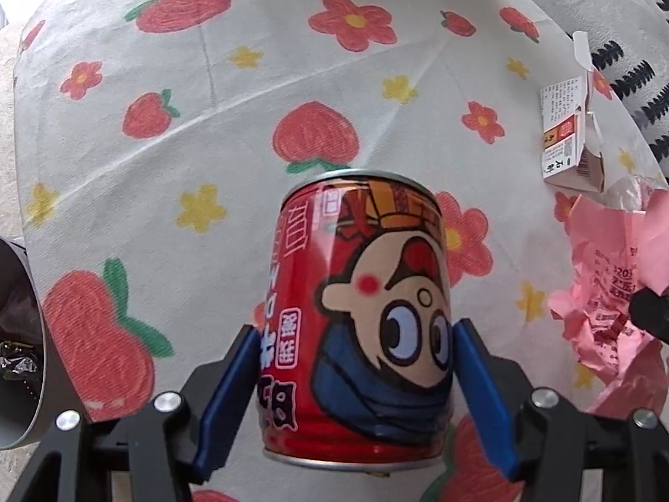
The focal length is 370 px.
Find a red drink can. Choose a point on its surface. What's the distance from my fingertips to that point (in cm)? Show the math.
Where the fingertips would meet: at (356, 333), depth ≈ 13.1 cm
Red drink can: at (355, 376), depth ≈ 8.7 cm
Forward = object depth - fingertip depth = 8.7 - 13.1 = -4.4 cm
Right of the fingertips ≈ 0.0 cm
Down from the fingertips ≈ 0.0 cm
Total distance = √(forward² + right² + down²) = √((-4.4)² + 0.0² + 0.0²) = 4.4 cm
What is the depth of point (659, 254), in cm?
11.9
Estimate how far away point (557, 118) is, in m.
0.242
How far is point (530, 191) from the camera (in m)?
0.234
